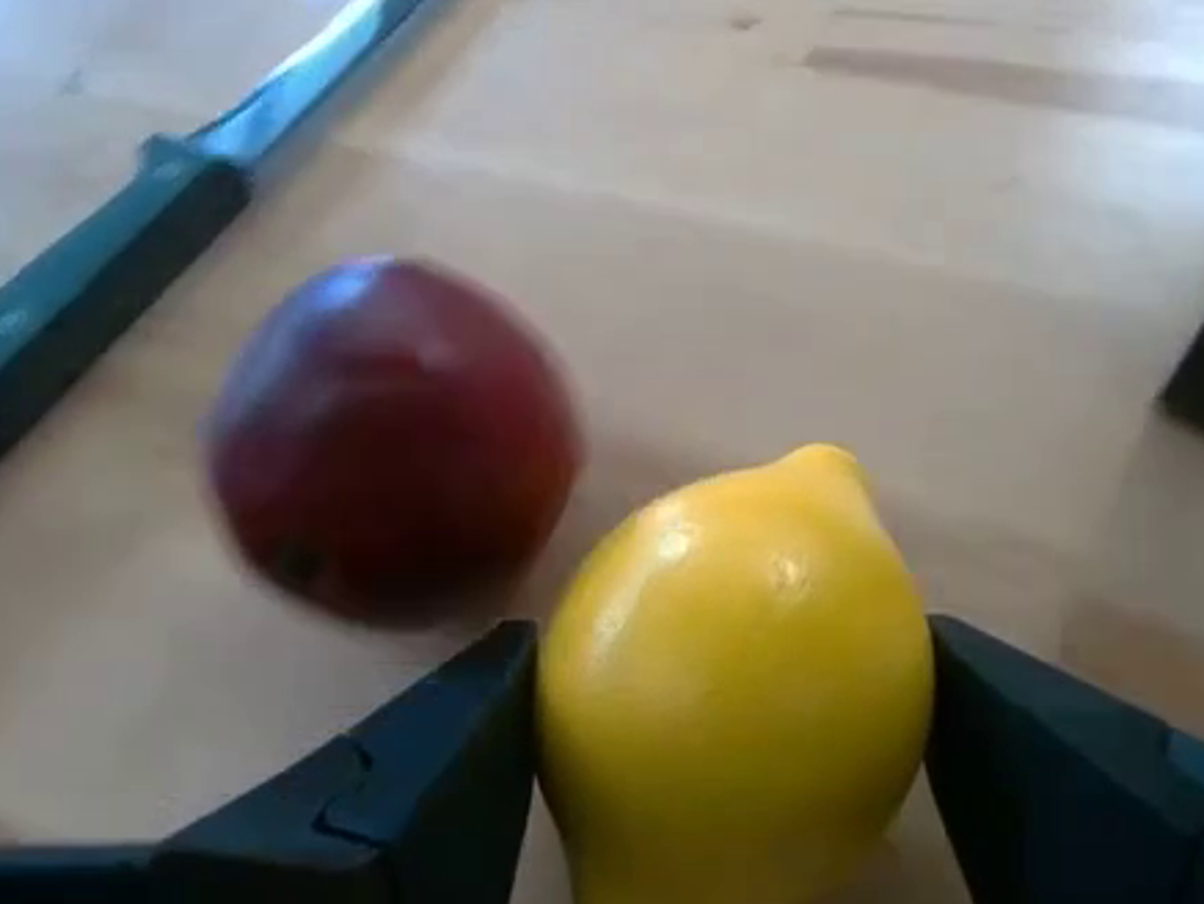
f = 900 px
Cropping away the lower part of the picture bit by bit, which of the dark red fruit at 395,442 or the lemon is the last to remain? the dark red fruit
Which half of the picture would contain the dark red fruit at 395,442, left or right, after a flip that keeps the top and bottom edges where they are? right
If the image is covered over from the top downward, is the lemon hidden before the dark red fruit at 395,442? no
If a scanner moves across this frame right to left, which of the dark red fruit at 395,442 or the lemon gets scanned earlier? the lemon
